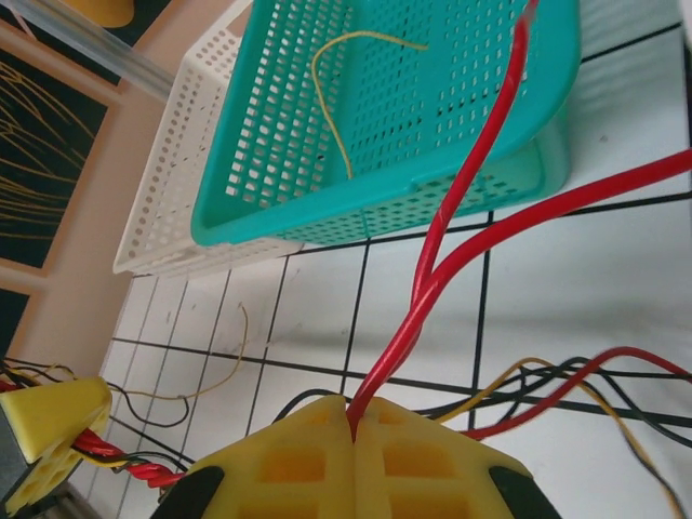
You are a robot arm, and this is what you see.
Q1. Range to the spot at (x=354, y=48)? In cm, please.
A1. Approx. 42.1 cm

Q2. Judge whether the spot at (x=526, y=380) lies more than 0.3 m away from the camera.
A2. Nope

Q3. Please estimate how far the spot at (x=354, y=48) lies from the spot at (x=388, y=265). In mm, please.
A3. Approx. 244 mm

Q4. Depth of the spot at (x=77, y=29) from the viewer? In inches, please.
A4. Approx. 28.0 in

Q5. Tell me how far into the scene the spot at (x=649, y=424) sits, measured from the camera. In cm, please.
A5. Approx. 17.6 cm

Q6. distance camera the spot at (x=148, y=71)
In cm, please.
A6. Approx. 78.9 cm

